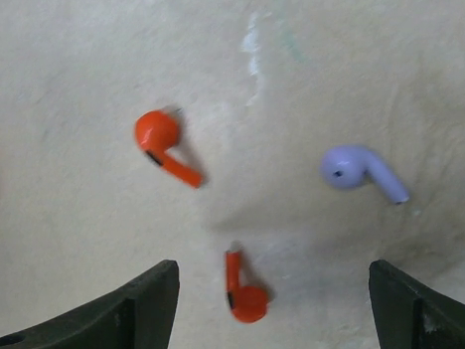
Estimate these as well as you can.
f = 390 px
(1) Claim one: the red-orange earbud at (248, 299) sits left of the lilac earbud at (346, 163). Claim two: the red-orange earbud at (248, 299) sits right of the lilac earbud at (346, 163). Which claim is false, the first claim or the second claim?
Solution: The second claim
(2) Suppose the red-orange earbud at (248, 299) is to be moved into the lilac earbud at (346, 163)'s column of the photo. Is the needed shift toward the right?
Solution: Yes
